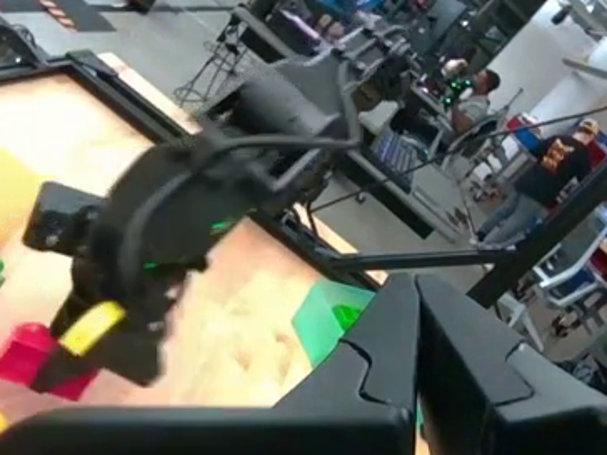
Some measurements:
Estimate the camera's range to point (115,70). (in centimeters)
Approximately 89.2 cm.

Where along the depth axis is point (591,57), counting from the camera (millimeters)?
Approximately 4474 mm.

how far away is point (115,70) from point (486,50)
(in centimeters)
Approximately 441.1 cm.

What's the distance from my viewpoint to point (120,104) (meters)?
Approximately 0.815 m.

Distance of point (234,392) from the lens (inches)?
Approximately 21.8 in.

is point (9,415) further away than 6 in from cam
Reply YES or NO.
YES.

